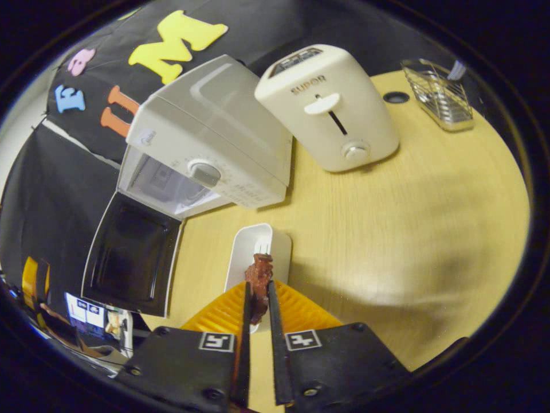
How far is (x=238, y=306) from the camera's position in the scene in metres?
0.10

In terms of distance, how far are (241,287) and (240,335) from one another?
61 millimetres

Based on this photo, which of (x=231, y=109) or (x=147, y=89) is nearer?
(x=231, y=109)

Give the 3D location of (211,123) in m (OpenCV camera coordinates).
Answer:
(-0.071, -0.111, 0.184)

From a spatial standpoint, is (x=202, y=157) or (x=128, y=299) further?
(x=128, y=299)

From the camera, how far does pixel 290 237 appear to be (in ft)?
0.82

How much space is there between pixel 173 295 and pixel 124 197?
0.34 metres

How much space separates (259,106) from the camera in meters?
0.27

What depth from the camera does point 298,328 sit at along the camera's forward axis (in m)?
0.07

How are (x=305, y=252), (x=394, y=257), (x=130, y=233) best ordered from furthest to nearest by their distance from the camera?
1. (x=130, y=233)
2. (x=305, y=252)
3. (x=394, y=257)

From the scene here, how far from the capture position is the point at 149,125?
0.14 metres

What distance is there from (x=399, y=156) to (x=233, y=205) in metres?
0.33

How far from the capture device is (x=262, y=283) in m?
0.13

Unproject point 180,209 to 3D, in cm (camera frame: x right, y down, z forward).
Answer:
(-27.6, 1.0, 49.0)

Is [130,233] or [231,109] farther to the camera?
[130,233]

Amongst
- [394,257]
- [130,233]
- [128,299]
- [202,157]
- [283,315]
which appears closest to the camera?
[283,315]

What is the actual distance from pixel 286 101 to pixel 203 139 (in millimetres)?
96

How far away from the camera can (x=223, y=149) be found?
19.2 centimetres

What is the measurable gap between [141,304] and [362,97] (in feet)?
2.00

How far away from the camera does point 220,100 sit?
0.668 ft

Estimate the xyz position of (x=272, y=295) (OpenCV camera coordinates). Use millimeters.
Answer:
(0, 69, 114)

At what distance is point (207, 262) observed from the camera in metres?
0.35

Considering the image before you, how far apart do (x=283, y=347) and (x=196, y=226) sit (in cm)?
46.3
